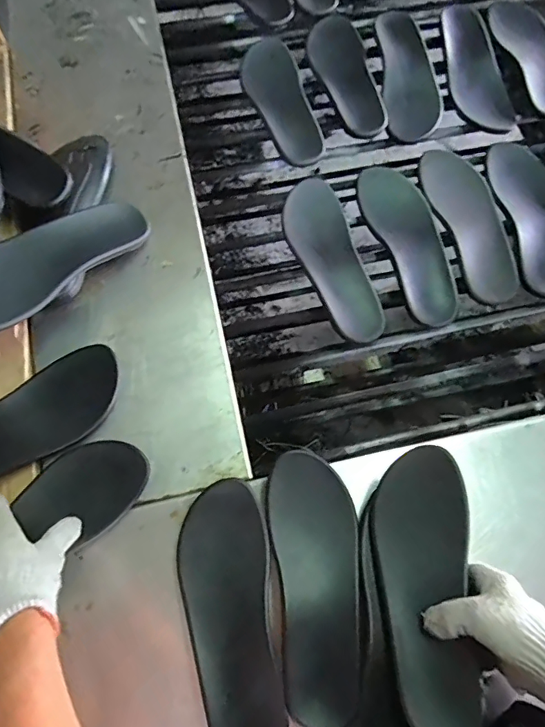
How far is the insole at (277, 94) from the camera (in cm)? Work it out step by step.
Endpoints: (254, 44), (314, 164)
True span ≈ 21.7 cm
Span in pixels = √((314 - 254)² + (164 - 44)²) = 134 px
Focal length ≈ 470 px
Distance from the camera = focal length × true span / span in pixels = 470 × 21.7 / 134 = 76.1 cm
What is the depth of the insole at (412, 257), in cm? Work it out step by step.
Endpoints: (371, 168), (449, 324)
True span ≈ 24.6 cm
Span in pixels = √((449 - 371)² + (324 - 168)²) = 174 px
Distance from the camera = focal length × true span / span in pixels = 470 × 24.6 / 174 = 66.4 cm
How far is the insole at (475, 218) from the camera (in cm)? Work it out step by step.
Endpoints: (438, 150), (508, 302)
True span ≈ 24.6 cm
Span in pixels = √((508 - 438)² + (302 - 150)²) = 167 px
Distance from the camera = focal length × true span / span in pixels = 470 × 24.6 / 167 = 69.2 cm
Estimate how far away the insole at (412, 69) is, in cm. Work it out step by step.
Endpoints: (397, 11), (418, 141)
True span ≈ 22.1 cm
Span in pixels = √((418 - 397)² + (141 - 11)²) = 132 px
Distance from the camera = focal length × true span / span in pixels = 470 × 22.1 / 132 = 78.7 cm
